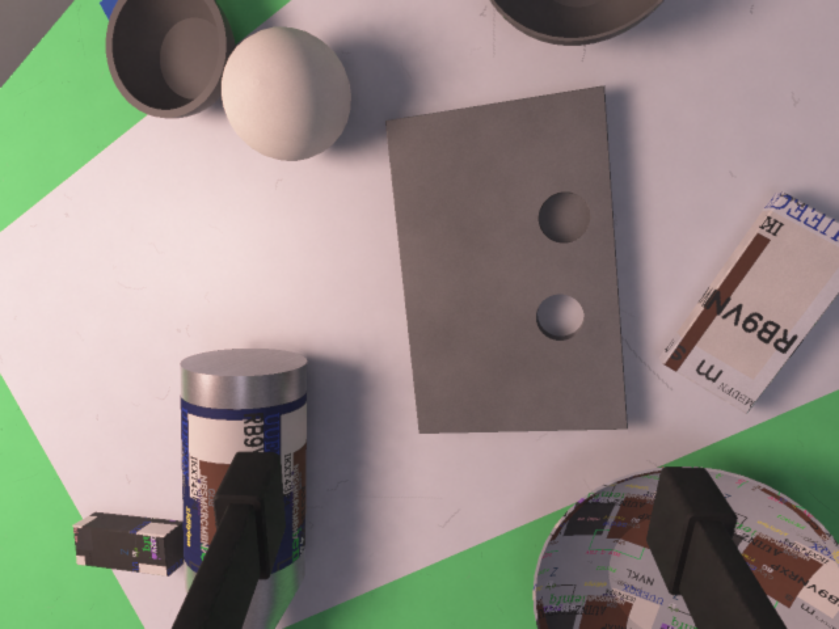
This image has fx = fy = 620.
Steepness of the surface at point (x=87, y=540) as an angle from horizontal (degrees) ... 0
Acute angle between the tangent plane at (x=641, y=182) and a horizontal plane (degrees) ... 0
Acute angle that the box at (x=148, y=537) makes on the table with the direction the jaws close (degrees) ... 3
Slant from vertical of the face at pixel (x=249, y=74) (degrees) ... 80
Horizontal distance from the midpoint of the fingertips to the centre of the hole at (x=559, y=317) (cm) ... 2.1
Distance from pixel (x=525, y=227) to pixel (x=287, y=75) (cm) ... 11.9
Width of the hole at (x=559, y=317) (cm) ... 2.1
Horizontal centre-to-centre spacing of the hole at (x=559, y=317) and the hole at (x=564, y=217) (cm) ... 4.4
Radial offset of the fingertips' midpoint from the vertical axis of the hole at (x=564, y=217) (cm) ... 6.2
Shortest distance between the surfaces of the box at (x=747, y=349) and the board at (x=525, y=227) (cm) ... 1.6
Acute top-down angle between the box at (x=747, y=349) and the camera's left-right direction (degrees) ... 60
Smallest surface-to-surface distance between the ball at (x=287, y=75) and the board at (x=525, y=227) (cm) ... 1.7
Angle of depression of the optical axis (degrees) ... 74
